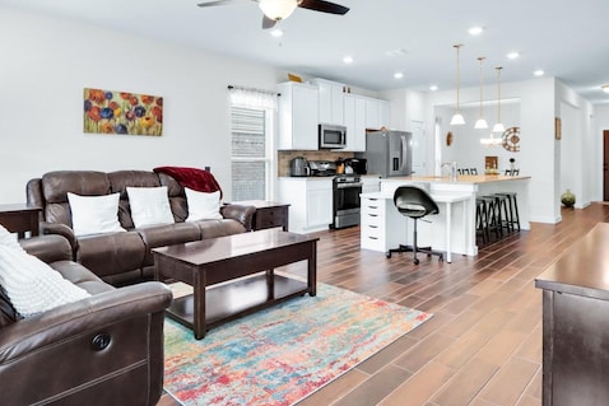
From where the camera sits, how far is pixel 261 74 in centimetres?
625

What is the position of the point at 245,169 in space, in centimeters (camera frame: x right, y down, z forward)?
(-91, -51, 621)

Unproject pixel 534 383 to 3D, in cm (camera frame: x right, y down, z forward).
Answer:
(114, 90, 217)

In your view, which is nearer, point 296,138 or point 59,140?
point 59,140

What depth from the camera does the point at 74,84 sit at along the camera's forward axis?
4.25 metres

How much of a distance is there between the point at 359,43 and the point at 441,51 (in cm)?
122

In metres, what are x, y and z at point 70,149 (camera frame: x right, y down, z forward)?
(-2.53, -0.58, 4.27)

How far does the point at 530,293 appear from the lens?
3.58 metres

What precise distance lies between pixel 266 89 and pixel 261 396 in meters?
5.11

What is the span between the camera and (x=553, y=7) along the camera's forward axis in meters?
4.10

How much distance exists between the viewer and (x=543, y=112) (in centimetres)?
758

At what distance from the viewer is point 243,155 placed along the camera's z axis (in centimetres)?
616

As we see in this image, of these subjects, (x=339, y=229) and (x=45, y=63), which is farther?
(x=339, y=229)

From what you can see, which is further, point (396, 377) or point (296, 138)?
point (296, 138)

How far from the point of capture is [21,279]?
1.43 metres

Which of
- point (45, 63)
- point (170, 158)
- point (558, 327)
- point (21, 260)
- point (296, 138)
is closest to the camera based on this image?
point (558, 327)

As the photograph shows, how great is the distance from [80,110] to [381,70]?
4571mm

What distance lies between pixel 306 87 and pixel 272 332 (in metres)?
4.76

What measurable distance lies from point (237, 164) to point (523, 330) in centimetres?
431

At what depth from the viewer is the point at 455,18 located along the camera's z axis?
4351 mm

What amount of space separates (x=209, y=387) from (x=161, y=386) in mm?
418

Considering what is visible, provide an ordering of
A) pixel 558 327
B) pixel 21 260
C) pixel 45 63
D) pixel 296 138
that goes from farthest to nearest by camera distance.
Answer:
pixel 296 138, pixel 45 63, pixel 21 260, pixel 558 327

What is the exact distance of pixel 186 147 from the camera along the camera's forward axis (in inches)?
209
